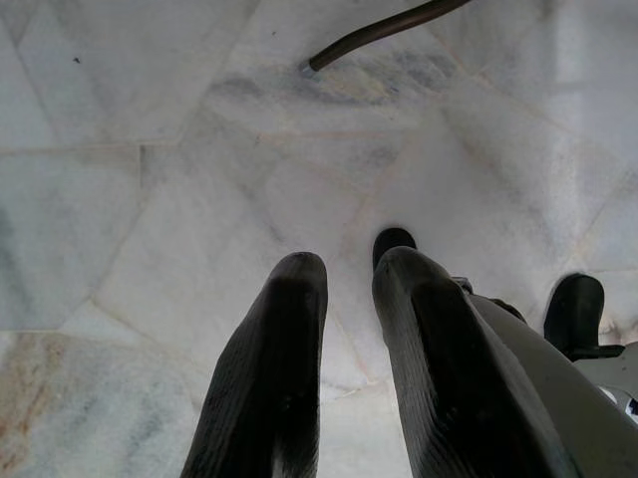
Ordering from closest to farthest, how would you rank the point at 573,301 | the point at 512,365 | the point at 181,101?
1. the point at 512,365
2. the point at 573,301
3. the point at 181,101

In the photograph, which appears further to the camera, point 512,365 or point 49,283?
point 49,283

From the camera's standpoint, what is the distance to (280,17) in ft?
2.184

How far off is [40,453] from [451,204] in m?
0.838

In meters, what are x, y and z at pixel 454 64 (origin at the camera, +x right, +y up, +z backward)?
(0.211, 0.276, -0.640)

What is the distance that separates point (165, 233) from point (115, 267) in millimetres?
109

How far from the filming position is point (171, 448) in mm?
700

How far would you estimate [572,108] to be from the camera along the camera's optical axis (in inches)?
24.70

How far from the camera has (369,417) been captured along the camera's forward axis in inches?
26.19

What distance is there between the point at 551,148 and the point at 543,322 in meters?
0.275

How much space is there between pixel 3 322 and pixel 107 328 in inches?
7.57

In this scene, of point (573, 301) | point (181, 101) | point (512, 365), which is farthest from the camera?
point (181, 101)

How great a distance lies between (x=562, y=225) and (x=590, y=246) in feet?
0.178

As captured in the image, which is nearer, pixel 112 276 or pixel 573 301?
pixel 573 301

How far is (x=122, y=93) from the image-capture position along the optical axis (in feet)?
2.297

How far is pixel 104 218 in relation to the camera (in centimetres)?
69.9

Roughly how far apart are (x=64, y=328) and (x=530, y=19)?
934 millimetres

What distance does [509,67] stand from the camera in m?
0.633

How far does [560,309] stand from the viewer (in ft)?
2.059

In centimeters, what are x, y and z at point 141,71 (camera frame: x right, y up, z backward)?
(-31.3, 28.8, -69.6)

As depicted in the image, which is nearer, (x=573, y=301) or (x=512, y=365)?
(x=512, y=365)

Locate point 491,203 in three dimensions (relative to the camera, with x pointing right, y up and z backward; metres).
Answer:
(0.271, 0.054, -0.640)

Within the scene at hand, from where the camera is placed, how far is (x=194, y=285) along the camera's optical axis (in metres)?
0.691
